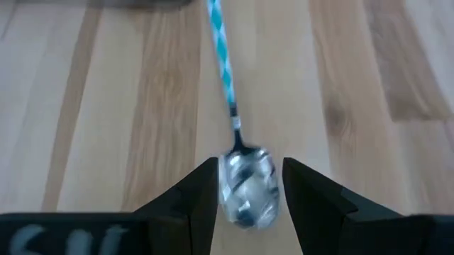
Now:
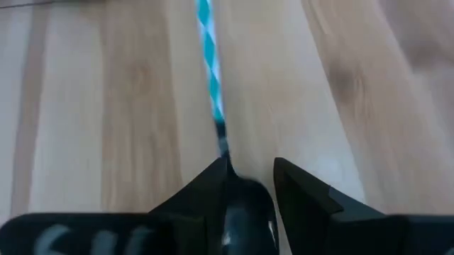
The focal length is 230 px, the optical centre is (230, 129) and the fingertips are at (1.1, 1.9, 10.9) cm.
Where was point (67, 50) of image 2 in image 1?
[111, 51]
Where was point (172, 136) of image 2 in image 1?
[191, 137]
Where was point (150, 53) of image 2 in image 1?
[183, 64]
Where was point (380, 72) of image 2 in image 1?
[367, 117]
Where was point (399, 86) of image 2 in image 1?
[380, 130]
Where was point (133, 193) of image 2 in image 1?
[152, 181]
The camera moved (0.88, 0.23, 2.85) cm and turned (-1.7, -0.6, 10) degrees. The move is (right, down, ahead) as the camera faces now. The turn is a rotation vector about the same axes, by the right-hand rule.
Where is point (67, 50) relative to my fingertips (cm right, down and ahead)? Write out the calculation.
Same point in image 1: (111, 51)
Lens distortion: small
With the camera's turn undone = (111, 51) rotated by (1.7, 0.6, -10) degrees = (101, 66)
Disparity in x = 101 - 67 = 34 px
Pixels from centre = 101 - 230 = -129 px
Depth = (focal length × move right - pixels from centre × move ahead) / disparity = (230 × 0.88 - (-129) × 2.85) / 34 = (202.4 - (-367.65)) / 34 = 570.05 / 34 = 16.8 cm
Right of the camera ≈ -12.1 cm
Down from the camera ≈ -5.9 cm
Offset = (right, down, depth) - fingertips = (-12.1, -5.9, 16.8) - (1.1, 1.9, 10.9) = (-13.2, -7.8, 5.9) cm
If I closed now, would that point be between the fingertips? no
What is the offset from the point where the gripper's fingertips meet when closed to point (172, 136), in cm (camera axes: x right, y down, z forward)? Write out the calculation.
Same point in image 1: (191, 137)
Lens distortion: small
With the camera's turn undone = (191, 137) rotated by (1.7, 0.6, -10) degrees = (195, 137)
Disparity in x = 195 - 172 = 23 px
Pixels from centre = 195 - 230 = -35 px
Depth = (focal length × move right - pixels from centre × move ahead) / disparity = (230 × 0.88 - (-35) × 2.85) / 23 = (202.4 - (-99.75)) / 23 = 302.15 / 23 = 13.1 cm
Right of the camera = (x - centre x) × depth / focal length = (172 - 230) × 13.1 / 230 = -3.3 cm
Down from the camera = (y - centre y) × depth / focal length = (136 - 129) × 13.1 / 230 = 0.4 cm
Offset = (right, down, depth) - fingertips = (-3.3, 0.4, 13.1) - (1.1, 1.9, 10.9) = (-4.4, -1.5, 2.2) cm
If I closed now, would that point be between the fingertips? no
